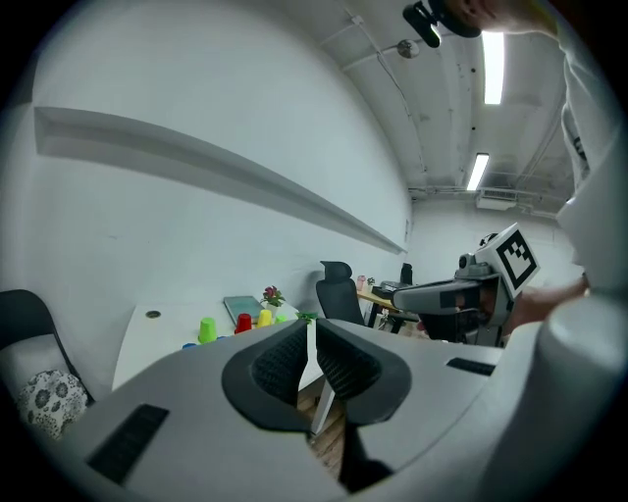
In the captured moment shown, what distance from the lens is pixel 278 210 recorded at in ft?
2.953

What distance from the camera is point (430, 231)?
3.713m

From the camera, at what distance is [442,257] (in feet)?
11.292

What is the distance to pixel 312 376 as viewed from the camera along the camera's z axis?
1.245 ft

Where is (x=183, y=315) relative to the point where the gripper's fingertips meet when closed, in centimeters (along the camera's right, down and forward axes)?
(-56.3, 22.8, 37.0)

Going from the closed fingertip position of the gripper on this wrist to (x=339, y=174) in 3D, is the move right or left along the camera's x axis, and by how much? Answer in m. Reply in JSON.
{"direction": "right", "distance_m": 0.193}

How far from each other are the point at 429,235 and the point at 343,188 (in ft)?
13.538

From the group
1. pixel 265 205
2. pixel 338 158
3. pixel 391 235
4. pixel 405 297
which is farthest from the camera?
pixel 391 235

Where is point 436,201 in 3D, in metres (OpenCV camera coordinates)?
(3.714, -1.459, 3.594)

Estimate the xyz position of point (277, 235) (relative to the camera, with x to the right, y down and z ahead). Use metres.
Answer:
(-0.228, -0.088, 0.921)

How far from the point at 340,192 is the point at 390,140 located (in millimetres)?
1992

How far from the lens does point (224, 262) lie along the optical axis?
2.298 feet

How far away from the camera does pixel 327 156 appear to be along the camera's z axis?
939mm

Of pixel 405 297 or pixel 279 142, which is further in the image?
pixel 279 142

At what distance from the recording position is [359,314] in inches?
45.15

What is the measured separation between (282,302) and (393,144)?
295.8 centimetres

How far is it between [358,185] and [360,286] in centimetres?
111.0

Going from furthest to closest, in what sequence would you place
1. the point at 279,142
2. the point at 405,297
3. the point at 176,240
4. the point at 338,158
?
the point at 338,158, the point at 279,142, the point at 176,240, the point at 405,297

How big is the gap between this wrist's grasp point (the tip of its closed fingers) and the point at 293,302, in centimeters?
106.8

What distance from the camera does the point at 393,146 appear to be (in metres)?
2.126

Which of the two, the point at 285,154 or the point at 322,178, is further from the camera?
the point at 322,178

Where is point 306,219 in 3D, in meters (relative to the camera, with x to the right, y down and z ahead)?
(-0.048, -0.229, 1.090)

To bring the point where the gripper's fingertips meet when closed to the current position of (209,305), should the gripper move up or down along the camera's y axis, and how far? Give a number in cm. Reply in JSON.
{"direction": "down", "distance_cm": 23.1}

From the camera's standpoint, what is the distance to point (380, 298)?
1461 millimetres

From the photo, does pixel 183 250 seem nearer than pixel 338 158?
Yes

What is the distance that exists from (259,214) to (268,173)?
23.8 centimetres

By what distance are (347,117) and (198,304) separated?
1.826 metres
